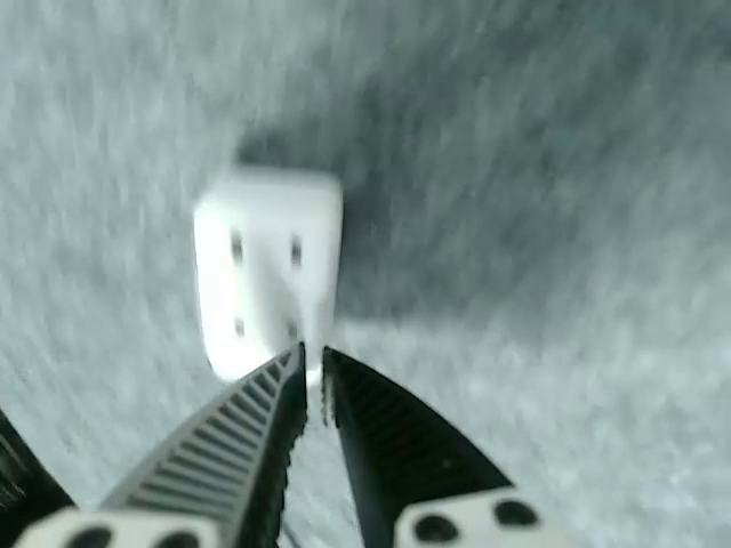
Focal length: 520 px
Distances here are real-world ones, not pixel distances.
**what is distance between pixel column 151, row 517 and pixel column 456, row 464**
4.8 cm.

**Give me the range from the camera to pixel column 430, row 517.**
7.3 cm.

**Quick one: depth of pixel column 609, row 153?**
12.5 cm.

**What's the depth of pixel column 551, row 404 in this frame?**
16.1 cm.

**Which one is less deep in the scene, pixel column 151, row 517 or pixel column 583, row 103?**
Pixel column 151, row 517.

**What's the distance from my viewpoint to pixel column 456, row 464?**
8.9 cm.

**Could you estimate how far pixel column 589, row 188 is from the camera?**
13.0 cm.

